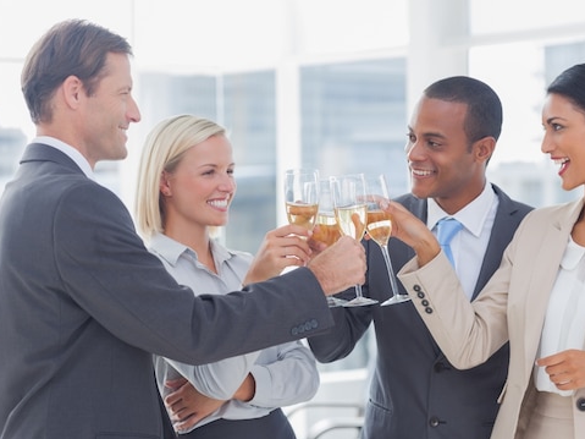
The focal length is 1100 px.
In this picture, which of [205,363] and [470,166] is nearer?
[205,363]

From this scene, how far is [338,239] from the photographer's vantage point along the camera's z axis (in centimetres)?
248

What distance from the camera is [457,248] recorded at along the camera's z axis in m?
2.94

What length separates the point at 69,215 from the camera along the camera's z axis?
7.17ft

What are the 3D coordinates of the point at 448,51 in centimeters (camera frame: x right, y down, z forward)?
(91, -98, 637)

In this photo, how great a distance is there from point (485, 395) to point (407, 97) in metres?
3.97

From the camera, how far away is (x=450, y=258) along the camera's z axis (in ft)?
9.62

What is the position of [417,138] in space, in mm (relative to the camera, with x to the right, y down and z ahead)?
(341, -221, 2994)

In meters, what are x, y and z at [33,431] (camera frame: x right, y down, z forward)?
(-0.52, 0.43, 2.22)

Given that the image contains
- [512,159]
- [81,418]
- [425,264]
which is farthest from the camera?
[512,159]

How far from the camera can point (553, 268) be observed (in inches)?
101

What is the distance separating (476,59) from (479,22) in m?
0.22

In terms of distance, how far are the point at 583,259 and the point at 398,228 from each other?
44 cm

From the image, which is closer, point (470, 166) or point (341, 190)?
point (341, 190)

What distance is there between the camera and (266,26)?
7.23 metres

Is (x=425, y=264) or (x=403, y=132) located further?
(x=403, y=132)

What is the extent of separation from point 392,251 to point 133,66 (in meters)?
4.40

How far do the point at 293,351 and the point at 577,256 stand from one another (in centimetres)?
78

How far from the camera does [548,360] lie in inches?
92.8

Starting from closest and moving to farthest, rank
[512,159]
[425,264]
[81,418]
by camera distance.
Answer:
1. [81,418]
2. [425,264]
3. [512,159]

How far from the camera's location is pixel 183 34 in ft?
23.7

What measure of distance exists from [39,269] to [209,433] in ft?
2.27

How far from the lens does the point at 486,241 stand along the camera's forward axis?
2924mm
